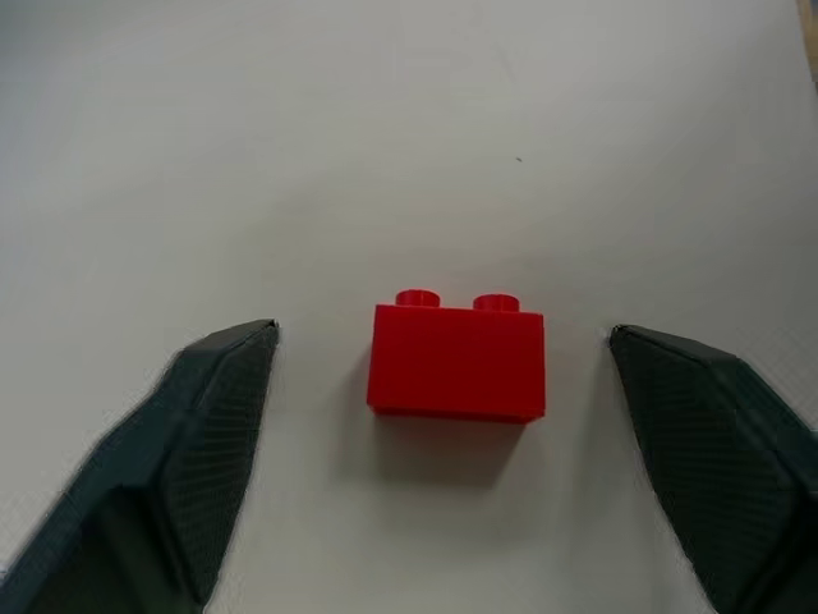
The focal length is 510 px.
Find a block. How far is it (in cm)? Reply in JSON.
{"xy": [459, 362], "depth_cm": 8.4}
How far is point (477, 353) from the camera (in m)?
0.085
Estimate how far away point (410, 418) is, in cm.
9.8
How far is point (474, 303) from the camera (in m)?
0.093
